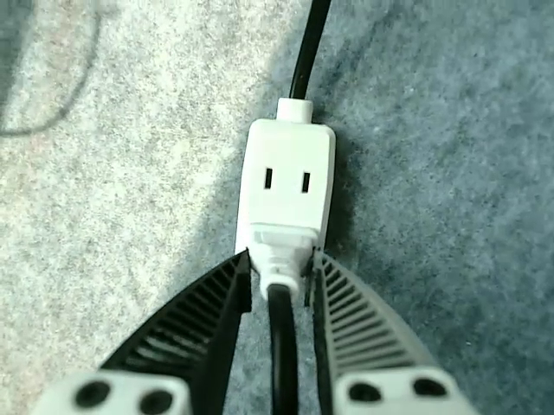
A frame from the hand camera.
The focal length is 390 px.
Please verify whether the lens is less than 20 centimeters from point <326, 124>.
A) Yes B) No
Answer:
A
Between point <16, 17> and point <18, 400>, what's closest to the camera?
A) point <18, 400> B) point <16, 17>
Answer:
B
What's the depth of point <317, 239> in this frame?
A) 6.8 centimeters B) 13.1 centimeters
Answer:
B
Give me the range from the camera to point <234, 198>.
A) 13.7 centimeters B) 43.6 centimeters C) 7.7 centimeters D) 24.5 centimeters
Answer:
A
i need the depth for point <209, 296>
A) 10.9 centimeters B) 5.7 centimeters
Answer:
A
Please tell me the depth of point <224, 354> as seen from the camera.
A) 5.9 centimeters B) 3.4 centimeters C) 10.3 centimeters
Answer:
C
